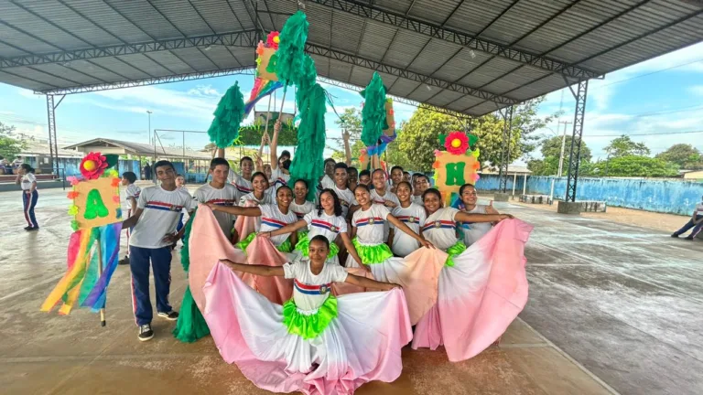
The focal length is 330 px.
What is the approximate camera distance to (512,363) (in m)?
2.84

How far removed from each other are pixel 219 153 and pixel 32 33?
12224 mm

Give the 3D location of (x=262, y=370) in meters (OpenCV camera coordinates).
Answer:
(-0.66, 1.29, 2.48)

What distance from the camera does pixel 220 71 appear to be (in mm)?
18141

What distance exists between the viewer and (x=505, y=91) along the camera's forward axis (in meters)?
14.7

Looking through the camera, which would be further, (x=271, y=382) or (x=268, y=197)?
(x=268, y=197)

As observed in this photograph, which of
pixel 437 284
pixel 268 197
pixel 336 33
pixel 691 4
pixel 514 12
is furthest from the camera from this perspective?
pixel 336 33

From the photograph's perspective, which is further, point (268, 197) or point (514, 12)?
point (514, 12)

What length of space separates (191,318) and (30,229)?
7.57 meters

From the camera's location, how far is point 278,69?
3.64 m

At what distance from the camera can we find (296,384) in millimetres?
2375

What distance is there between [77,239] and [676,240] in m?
12.3

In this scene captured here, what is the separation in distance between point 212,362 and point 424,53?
1278 cm

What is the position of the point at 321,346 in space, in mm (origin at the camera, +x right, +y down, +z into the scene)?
(-214, 1072, 2398)

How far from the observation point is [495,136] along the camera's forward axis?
23250mm

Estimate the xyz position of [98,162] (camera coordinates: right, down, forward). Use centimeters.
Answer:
(-238, -33, 312)

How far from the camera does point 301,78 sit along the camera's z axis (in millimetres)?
3656

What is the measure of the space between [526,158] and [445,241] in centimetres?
3140

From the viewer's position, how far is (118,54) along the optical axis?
13172 millimetres

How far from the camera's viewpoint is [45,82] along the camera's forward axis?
53.5 feet

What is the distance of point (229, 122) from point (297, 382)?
2.95 metres

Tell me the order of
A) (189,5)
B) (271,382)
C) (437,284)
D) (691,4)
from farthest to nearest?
(189,5), (691,4), (437,284), (271,382)

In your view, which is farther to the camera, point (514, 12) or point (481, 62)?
point (481, 62)
